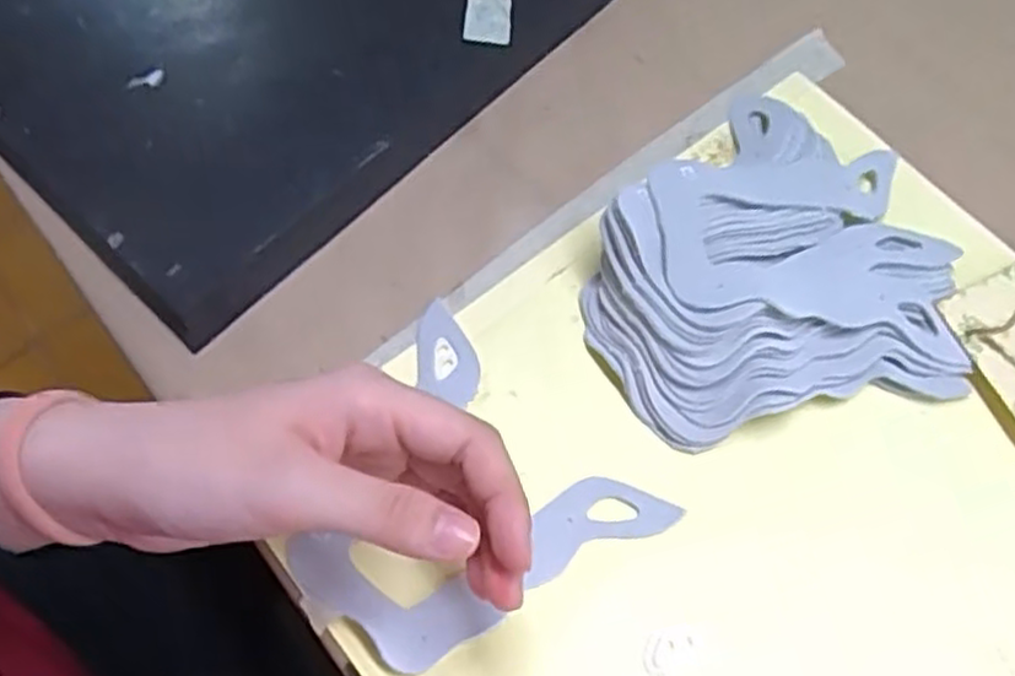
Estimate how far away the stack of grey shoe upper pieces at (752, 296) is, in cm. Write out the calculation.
Edge pixels: (581, 291), (952, 291)
True size: about 15.0 cm
Apparent size = 952 - 581 = 371 px
Focal length: about 860 px
Depth = focal length * true size / apparent size = 860 * 15.0 / 371 = 34.8 cm
